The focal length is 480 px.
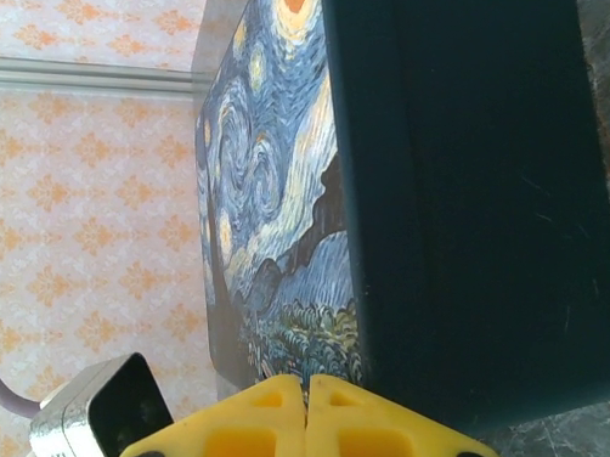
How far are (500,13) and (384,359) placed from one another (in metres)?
0.085

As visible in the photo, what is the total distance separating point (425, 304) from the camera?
3.72 inches

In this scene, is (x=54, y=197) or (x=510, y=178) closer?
(x=510, y=178)

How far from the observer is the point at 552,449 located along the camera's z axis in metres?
0.139

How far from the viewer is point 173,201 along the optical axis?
2.563 feet

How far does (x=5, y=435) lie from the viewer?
63.6cm

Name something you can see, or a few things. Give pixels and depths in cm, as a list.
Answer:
- box (463, 176): 10.2 cm

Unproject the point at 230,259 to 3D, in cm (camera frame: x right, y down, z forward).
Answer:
(-3.0, 1.2, 18.9)

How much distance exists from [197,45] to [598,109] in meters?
0.668

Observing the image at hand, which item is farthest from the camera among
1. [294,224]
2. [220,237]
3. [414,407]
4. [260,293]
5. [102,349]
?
[102,349]

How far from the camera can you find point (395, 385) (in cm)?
9.0

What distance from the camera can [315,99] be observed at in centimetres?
10.4

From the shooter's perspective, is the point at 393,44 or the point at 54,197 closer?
the point at 393,44

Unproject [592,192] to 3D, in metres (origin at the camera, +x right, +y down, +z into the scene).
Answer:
(0.071, -0.009, 0.115)

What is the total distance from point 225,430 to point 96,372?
0.418ft

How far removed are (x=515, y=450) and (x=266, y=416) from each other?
116 millimetres

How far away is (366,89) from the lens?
0.318 feet

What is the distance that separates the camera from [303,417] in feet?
0.244
